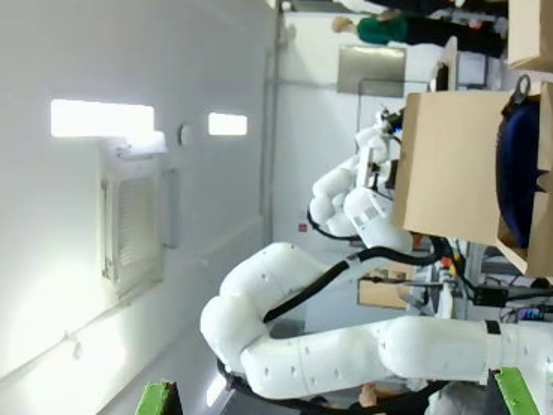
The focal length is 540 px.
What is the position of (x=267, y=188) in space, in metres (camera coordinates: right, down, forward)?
(-0.092, -0.199, 5.566)

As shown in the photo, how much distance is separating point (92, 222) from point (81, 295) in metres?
0.388

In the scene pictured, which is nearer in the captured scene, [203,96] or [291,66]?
[203,96]

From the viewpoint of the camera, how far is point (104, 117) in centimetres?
281.1

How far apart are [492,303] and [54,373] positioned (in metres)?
2.102

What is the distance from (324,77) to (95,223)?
10.728 ft

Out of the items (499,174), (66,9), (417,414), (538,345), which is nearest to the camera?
(499,174)

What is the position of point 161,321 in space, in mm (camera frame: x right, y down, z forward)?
(-787, 763, 3609)

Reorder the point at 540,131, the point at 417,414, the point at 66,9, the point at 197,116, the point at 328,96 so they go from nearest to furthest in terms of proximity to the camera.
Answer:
the point at 540,131 < the point at 66,9 < the point at 417,414 < the point at 197,116 < the point at 328,96

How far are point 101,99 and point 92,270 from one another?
90.4cm

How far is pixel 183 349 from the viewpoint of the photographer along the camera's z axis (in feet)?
12.915

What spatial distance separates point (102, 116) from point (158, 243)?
40.60 inches

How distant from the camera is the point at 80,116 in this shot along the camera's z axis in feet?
8.537

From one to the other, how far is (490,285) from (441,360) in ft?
5.337

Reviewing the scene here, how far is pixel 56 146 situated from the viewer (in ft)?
7.984

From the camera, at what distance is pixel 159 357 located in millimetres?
3586

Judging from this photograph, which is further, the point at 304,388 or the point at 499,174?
the point at 304,388

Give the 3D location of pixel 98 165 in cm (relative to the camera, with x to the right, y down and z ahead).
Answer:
(-94.2, -23.0, 279.6)

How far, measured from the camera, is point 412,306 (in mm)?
3296

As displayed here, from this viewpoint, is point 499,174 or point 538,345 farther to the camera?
point 538,345

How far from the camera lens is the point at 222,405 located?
15.194ft

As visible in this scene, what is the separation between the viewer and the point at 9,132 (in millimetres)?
2102

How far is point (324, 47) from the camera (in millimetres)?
5384
